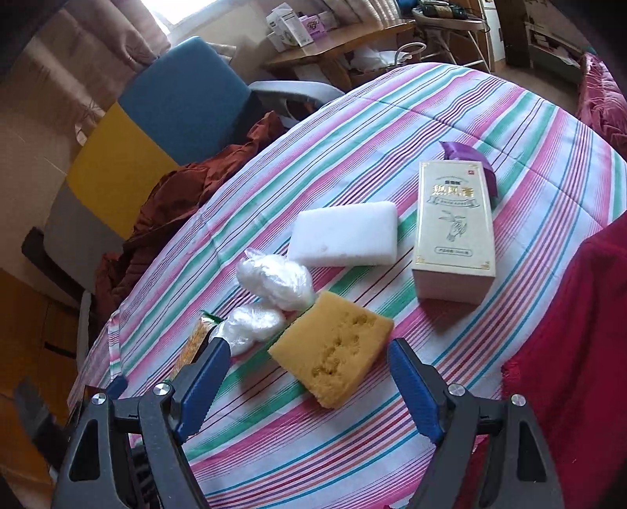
The spot at [472, 214] appears at a camera distance of twelve centimetres.
In camera coordinates, the spot at [493, 384] has a depth of eleven centimetres.
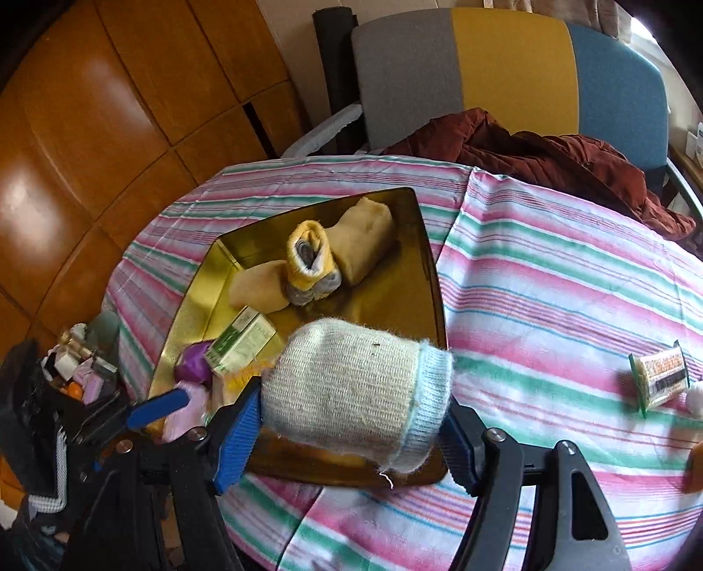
The spot at [484, 466] appears at a camera distance of six centimetres.
In camera coordinates, the spot at [296, 510] has a depth of seventeen centimetres.
